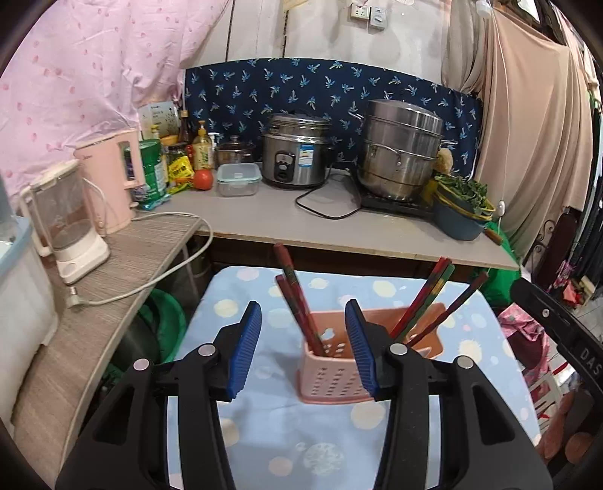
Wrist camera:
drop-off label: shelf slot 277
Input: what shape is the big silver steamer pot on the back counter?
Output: it's round, like a tall cylinder.
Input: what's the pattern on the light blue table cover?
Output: pale polka dots
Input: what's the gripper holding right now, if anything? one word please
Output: nothing
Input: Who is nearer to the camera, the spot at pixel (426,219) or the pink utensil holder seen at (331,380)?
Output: pink utensil holder seen at (331,380)
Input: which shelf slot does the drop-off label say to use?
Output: the label says shelf slot 277.
